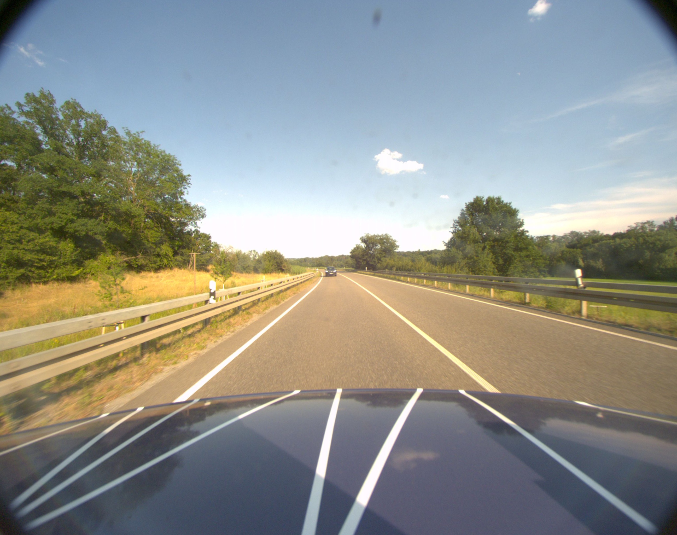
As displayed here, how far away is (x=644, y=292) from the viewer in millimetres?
5332

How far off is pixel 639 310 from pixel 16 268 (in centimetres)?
3948

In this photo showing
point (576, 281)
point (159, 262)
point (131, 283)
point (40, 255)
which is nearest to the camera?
point (576, 281)

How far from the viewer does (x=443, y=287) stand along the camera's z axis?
16546mm

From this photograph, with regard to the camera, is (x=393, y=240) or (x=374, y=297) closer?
(x=374, y=297)

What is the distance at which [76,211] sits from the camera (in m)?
25.5

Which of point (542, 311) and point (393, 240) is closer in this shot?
point (542, 311)

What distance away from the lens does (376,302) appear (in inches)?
424

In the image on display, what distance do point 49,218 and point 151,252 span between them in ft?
49.0

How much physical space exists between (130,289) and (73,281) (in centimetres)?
548

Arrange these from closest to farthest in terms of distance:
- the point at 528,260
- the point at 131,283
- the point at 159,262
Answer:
the point at 131,283, the point at 159,262, the point at 528,260

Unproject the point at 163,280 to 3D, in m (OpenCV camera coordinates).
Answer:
(-25.21, 1.44, 34.03)

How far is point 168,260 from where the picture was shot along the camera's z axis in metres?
41.3

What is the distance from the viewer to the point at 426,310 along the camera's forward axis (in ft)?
28.0

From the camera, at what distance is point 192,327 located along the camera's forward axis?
5054 mm

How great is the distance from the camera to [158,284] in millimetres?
29504

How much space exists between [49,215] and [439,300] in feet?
119

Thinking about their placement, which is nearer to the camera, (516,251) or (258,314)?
(258,314)

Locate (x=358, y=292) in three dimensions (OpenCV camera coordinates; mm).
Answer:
(1170, 1414, 15038)

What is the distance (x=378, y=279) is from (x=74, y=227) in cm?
3284

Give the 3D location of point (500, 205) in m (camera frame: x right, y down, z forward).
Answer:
(33.46, -13.30, 49.42)

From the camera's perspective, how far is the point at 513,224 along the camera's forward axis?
153ft

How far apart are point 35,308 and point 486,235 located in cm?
5982
